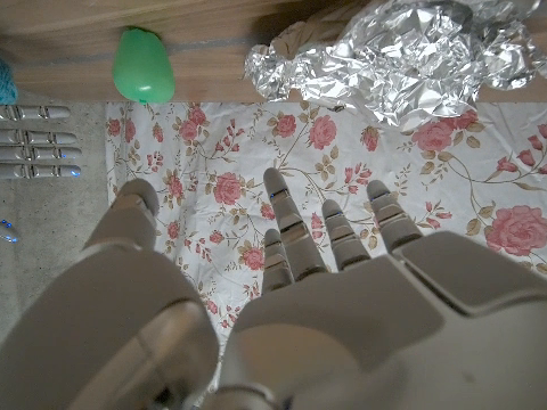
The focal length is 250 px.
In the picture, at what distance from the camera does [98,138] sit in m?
0.914

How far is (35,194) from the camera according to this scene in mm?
766

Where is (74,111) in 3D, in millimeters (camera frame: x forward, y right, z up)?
(834, -646, 280)

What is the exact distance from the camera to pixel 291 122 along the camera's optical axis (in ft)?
1.901

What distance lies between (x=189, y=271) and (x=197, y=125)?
38.6 centimetres

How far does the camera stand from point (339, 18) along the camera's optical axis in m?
0.178

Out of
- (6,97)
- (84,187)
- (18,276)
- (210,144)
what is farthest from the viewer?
(84,187)

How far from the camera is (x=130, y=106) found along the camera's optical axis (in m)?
0.762

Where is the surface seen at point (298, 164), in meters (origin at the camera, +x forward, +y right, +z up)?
(0.583, 0.057, 0.085)

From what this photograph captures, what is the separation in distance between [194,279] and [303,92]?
23.02 inches

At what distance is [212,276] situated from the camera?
2.312 feet

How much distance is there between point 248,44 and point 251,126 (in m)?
0.306

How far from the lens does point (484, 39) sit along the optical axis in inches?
8.04

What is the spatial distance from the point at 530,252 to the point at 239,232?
57.4cm

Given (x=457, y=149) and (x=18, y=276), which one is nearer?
(x=457, y=149)

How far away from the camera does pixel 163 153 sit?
0.753 m

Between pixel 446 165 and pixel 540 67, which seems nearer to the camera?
pixel 540 67

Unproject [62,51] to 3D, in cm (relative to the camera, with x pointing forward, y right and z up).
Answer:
(40.3, -33.1, 22.0)

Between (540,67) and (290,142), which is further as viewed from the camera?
(290,142)

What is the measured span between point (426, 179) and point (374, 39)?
356 millimetres

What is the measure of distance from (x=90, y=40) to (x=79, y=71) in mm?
191

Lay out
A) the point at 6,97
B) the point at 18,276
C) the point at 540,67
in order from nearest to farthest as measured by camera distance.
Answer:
1. the point at 540,67
2. the point at 6,97
3. the point at 18,276

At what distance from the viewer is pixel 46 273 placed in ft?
2.668
